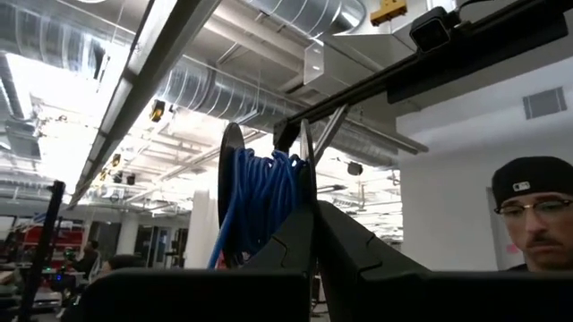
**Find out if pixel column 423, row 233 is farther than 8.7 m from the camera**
No

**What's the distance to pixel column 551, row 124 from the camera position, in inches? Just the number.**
109

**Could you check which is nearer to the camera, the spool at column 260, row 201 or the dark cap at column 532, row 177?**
spool

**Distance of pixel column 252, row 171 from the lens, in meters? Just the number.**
0.12

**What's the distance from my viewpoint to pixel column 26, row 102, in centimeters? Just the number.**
334

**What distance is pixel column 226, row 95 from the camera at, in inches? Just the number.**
109

